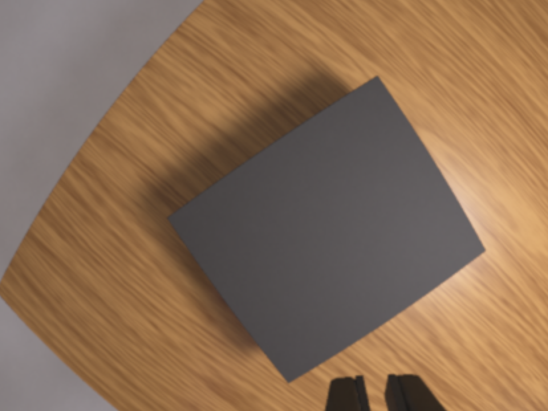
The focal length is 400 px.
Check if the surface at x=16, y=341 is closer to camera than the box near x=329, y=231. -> No.
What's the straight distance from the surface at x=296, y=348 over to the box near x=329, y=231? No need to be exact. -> 11 cm.
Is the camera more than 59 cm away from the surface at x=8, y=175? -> Yes.
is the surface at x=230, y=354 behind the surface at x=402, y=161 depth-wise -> Yes.
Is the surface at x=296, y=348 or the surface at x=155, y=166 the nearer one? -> The surface at x=296, y=348.
